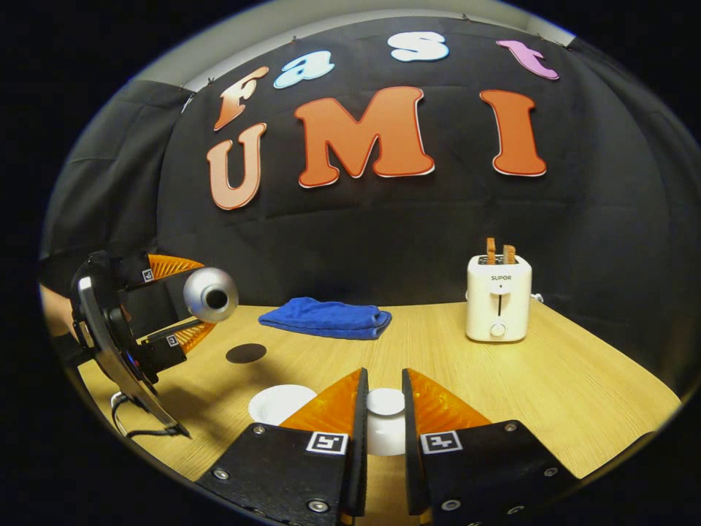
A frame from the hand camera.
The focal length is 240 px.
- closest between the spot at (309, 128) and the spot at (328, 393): The spot at (328, 393).
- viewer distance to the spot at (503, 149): 407 millimeters.
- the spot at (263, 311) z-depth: 740 millimeters.
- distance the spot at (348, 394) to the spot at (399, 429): 37 millimeters.
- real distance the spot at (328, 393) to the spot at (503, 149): 621 millimeters.
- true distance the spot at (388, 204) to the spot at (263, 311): 556 millimeters.
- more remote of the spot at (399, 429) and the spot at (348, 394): The spot at (348, 394).
